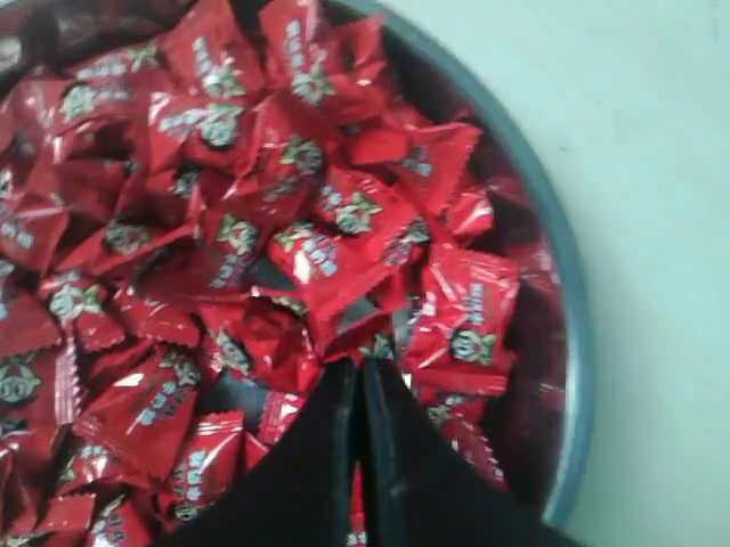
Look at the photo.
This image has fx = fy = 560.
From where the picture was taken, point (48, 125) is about 17 centimetres away.
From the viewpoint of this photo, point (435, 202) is 18 centimetres away.
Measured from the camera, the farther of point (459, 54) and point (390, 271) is point (459, 54).
